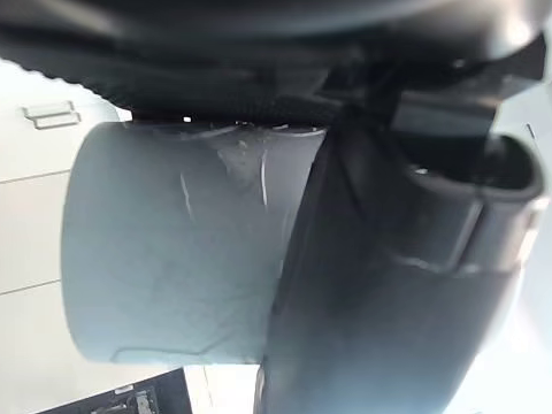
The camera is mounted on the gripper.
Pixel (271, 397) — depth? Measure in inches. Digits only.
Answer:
2.9
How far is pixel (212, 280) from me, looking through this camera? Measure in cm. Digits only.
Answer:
7.6
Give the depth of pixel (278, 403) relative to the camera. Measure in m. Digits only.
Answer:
0.073
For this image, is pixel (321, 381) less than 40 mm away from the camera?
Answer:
No.
